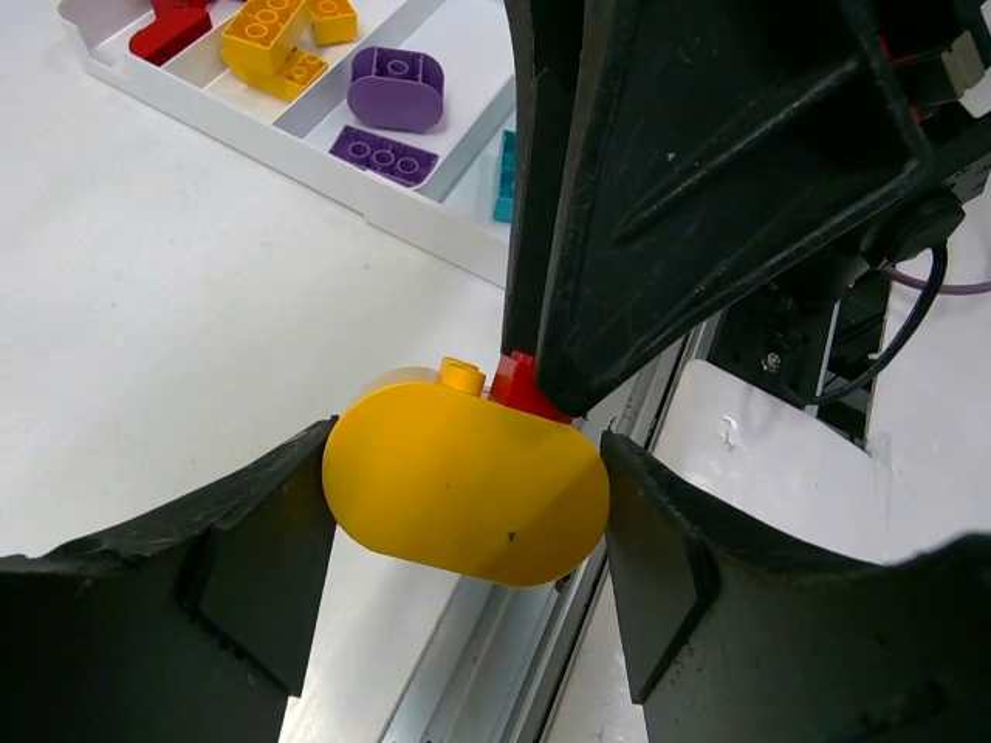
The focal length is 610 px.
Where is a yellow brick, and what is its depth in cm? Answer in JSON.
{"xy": [259, 37], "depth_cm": 37.9}
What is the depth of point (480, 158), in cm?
42.8
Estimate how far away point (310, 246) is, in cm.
37.2
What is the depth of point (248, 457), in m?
0.309
